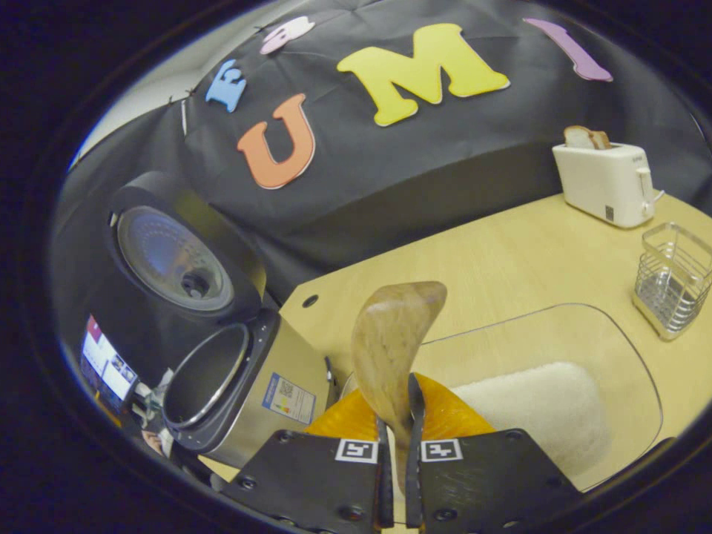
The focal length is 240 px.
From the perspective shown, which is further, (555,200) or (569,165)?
(555,200)

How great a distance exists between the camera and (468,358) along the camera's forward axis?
10.37 inches

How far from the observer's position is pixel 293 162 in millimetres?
702

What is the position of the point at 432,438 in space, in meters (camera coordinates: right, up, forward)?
(0.027, -0.075, 0.069)

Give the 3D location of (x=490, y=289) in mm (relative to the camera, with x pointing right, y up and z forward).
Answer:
(219, -38, 356)

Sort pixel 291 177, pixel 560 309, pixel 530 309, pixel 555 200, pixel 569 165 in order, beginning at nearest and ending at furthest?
1. pixel 560 309
2. pixel 530 309
3. pixel 569 165
4. pixel 555 200
5. pixel 291 177

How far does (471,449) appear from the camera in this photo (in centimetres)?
5.3

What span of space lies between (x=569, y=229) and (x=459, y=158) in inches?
12.77

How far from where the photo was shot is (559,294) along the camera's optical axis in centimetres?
25.6

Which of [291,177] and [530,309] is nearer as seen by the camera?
[530,309]

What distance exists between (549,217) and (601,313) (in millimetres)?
353

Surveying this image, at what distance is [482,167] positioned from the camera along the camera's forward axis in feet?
1.67

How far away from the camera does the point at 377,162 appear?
610 mm

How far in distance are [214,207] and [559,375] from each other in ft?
3.94

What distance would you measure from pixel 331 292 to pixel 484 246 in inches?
16.80

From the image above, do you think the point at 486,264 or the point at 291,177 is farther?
the point at 291,177

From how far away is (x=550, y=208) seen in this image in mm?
461

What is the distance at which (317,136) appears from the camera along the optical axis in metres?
0.63

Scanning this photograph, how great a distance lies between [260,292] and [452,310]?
0.29 metres

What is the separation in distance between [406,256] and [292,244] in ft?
1.49

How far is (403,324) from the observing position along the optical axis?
9.1 centimetres

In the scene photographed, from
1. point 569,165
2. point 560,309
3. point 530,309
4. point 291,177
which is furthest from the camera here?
point 291,177

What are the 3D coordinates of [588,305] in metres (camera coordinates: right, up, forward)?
(0.301, -0.048, 0.208)
